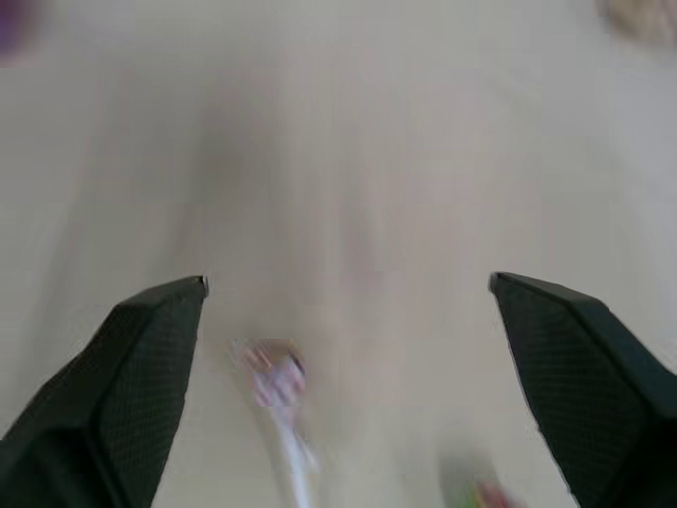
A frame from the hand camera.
What is the true 3D distance from the point at 617,348 to the point at 174,378 in cm? 7.7 cm
What's the depth of the point at 524,308 in this frame in cm? 8.8 cm
I'd like the distance from the camera to the point at 298,386. (in cm) 16.8 cm
Distance from camera to the point at 554,311: does it exceed 18 cm? No
Depth of the point at 617,348 from the viewer in cm? 6.4 cm
How far away does the point at 162,322 sit from the point where this was shot in cm? 7.4 cm
